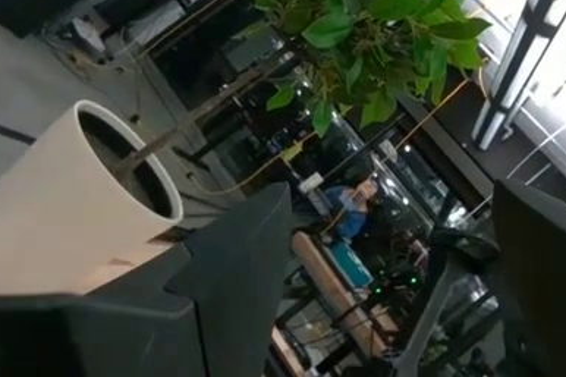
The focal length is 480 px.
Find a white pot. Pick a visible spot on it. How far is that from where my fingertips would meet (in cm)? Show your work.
Where the fingertips would meet: pixel (390, 202), depth ≈ 11.0 cm
White pot: pixel (56, 219), depth ≈ 35.9 cm
Forward = object depth − fingertip depth = 35.9 − 11.0 = 24.9 cm
Right of the fingertips ≈ -23.1 cm
Down from the fingertips ≈ 5.7 cm
Total distance = √(forward² + right² + down²) = √(24.9² + (-23.1)² + 5.7²) = 34.4 cm
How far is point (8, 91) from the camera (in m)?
2.62
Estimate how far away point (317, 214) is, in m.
4.34
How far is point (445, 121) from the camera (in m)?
4.90
